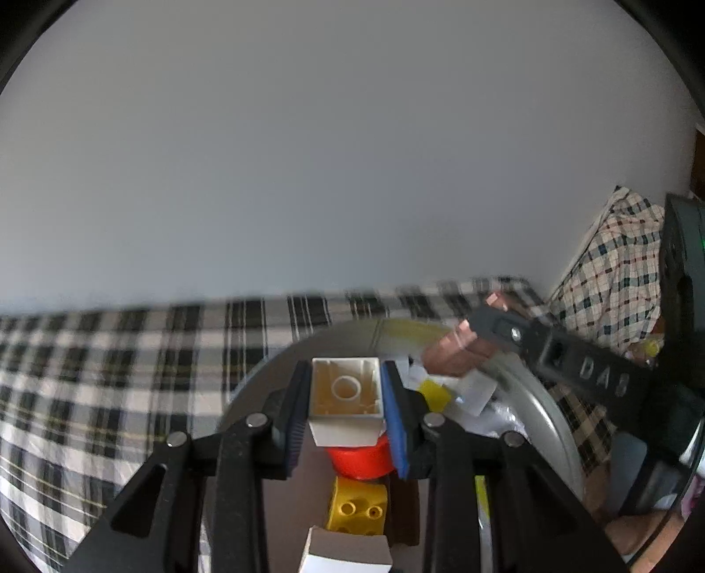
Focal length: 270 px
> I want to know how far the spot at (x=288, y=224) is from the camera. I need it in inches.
Around 10.3 in.
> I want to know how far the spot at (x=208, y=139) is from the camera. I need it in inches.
Around 7.1 in.
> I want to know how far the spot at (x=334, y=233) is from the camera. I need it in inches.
Around 11.2 in.
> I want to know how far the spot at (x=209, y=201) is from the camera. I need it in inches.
Around 8.7 in.
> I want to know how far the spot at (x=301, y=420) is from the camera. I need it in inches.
Around 3.6 in.
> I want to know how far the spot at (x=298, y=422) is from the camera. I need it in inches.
Around 3.4 in.
